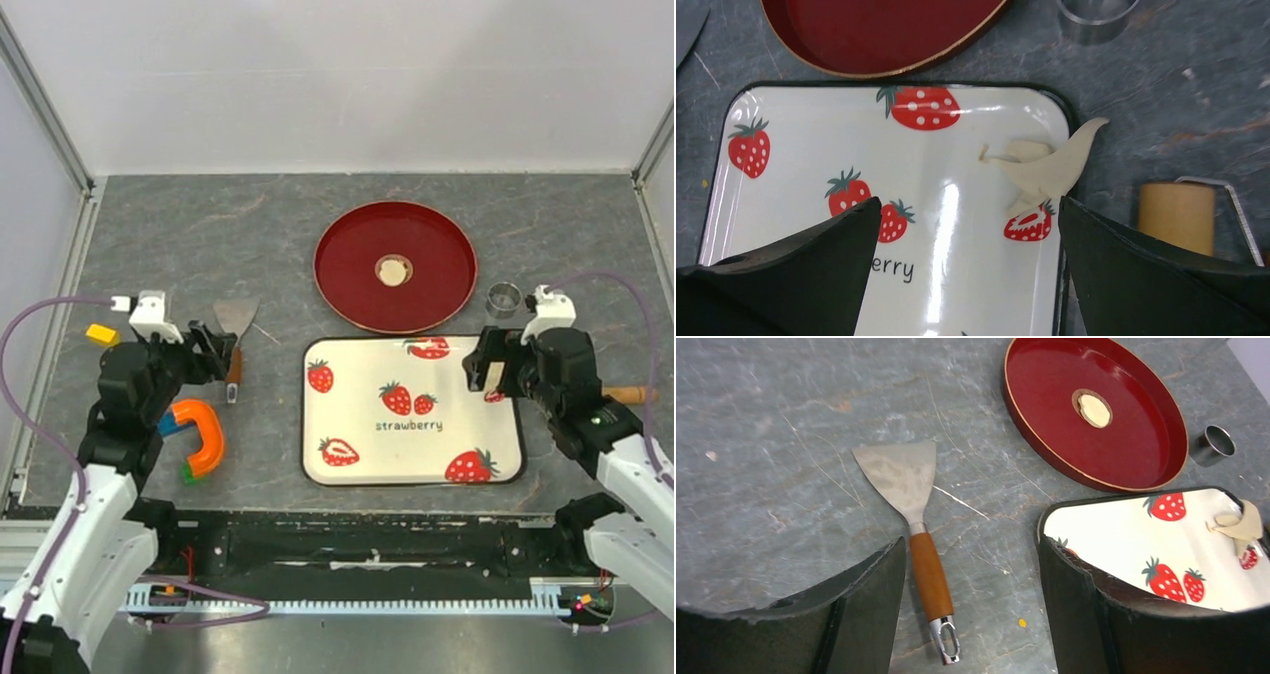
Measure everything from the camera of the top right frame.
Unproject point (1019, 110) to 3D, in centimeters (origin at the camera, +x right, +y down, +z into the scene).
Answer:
(3.8, -4.8, 24.4)

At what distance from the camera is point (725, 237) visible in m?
0.31

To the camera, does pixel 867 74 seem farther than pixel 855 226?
Yes

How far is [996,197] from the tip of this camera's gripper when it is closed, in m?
0.10

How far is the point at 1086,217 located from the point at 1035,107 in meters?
0.14

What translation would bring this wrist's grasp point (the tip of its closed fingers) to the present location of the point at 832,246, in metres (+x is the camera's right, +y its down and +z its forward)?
(-0.044, 0.008, -0.052)

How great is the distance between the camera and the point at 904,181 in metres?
0.27

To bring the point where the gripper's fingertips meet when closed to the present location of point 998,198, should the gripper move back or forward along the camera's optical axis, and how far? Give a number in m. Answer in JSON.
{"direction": "forward", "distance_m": 0.094}

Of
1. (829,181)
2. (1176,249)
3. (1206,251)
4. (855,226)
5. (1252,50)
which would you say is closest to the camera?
(1176,249)

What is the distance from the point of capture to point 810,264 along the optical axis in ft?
0.28

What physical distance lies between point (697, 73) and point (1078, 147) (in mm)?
440

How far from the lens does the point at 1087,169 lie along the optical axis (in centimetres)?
23.1

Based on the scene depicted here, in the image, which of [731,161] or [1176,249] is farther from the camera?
[731,161]

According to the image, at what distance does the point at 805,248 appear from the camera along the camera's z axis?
8.4cm

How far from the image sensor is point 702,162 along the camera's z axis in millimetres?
340

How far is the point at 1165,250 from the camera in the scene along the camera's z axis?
0.08 meters

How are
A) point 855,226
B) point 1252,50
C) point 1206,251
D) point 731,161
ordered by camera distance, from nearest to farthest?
point 855,226 < point 1206,251 < point 1252,50 < point 731,161

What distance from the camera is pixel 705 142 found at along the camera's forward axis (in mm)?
343

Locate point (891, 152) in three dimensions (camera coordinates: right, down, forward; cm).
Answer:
(-7.3, -1.5, 27.4)

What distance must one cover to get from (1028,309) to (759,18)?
415mm

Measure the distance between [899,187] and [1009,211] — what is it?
3.91 inches

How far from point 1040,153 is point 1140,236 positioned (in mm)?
141

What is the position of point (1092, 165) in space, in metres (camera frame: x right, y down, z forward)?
(0.092, -0.003, 0.231)

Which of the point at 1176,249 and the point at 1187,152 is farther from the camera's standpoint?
the point at 1187,152

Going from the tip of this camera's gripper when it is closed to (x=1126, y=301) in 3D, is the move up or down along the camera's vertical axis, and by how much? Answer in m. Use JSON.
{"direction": "down", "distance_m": 0.020}

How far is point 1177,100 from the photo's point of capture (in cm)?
22.0

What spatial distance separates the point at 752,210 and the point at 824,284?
0.920 ft
